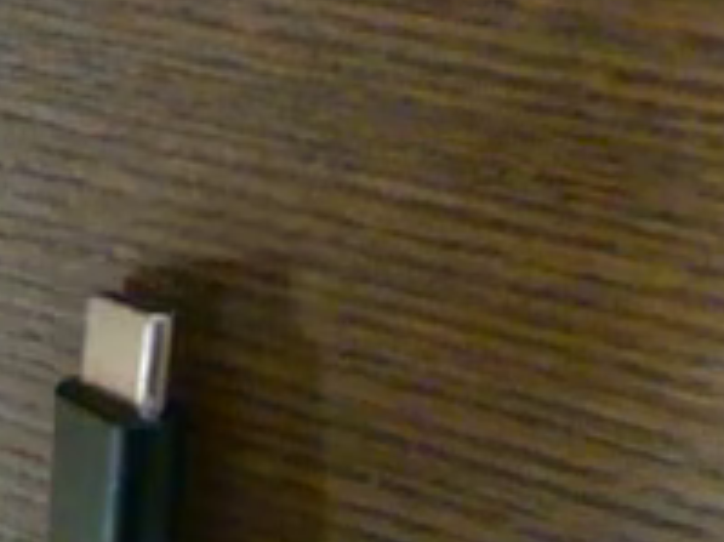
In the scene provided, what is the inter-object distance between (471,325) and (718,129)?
0.062 ft

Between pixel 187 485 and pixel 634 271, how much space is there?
1.38 inches

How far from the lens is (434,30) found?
7.8 cm

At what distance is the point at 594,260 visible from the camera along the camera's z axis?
7.9 centimetres

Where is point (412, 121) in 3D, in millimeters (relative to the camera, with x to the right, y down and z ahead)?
(3, -10, 79)

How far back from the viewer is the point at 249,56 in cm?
8.0

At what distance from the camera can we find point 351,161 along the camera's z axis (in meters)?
0.081

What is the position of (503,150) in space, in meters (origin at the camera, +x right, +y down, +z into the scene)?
(0.008, -0.007, 0.079)

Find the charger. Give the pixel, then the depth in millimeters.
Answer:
(114,514), 81 millimeters

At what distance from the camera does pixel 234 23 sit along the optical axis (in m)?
0.080

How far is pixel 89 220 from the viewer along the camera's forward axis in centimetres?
8.5

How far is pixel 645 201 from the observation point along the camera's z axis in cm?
7.8

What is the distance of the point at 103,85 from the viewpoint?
8.3cm
